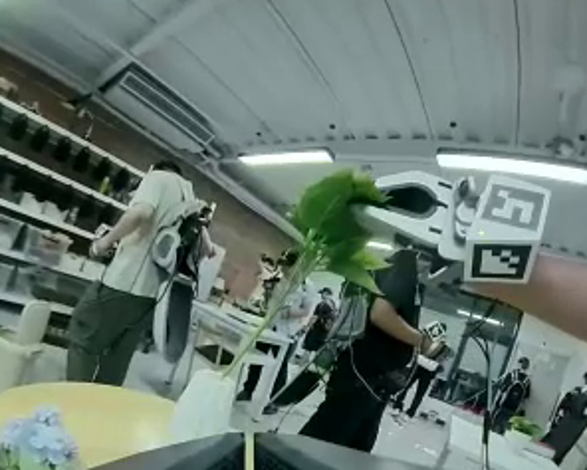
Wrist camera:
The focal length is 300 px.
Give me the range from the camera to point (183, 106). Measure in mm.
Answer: 3171 mm
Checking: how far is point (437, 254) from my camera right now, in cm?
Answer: 29.4 cm
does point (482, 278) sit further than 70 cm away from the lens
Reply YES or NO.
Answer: NO
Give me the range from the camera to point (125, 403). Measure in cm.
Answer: 49.3 cm
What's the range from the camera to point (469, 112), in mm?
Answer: 2228 mm
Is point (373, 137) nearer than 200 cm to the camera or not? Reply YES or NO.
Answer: NO
